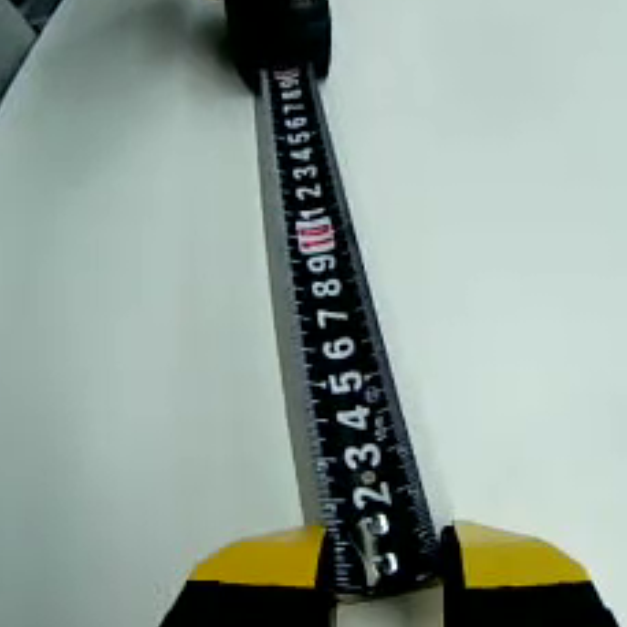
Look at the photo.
Q1. Tell me if the tape measure at 346,420 would slide into a 0.037 m opening without touching the sides. (yes/no)
A1. Yes.

Q2. How far does the tape measure at 346,420 lie from the point of view of this shot?
A2. About 0.131 m.

